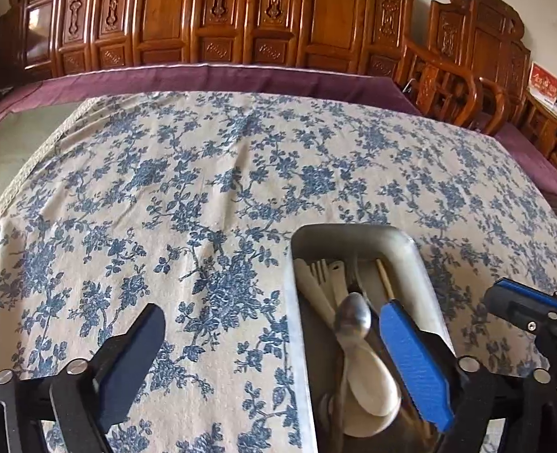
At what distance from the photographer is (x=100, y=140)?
1.358 feet

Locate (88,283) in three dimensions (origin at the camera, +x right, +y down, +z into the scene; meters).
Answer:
(-0.191, 0.058, 0.246)

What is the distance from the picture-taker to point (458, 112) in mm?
752

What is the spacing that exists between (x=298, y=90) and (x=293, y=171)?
60.8 centimetres

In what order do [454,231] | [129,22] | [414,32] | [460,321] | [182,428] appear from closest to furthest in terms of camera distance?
[182,428], [460,321], [454,231], [129,22], [414,32]

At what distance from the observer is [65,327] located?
0.692 feet

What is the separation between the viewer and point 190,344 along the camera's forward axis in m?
0.23

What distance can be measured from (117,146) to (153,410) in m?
0.39

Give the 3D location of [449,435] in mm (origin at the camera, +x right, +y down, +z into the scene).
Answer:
(39, 48, 46)

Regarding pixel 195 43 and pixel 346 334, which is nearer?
pixel 346 334

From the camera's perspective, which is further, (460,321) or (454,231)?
(454,231)

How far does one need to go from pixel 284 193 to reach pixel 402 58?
108.6cm

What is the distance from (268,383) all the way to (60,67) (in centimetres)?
155.3

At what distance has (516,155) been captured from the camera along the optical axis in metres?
0.79

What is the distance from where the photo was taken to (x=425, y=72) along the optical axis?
2.880ft

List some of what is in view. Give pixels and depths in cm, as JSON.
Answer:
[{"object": "metal spoon", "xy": [353, 314], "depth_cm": 22.2}, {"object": "metal tray", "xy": [350, 231], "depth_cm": 26.9}, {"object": "blue-flowered tablecloth", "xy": [179, 206], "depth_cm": 33.2}, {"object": "purple cloth", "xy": [203, 80], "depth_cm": 88.9}, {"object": "white ceramic spoon", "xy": [372, 397], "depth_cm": 18.5}]

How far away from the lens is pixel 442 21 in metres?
0.94

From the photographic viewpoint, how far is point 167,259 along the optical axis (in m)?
0.28
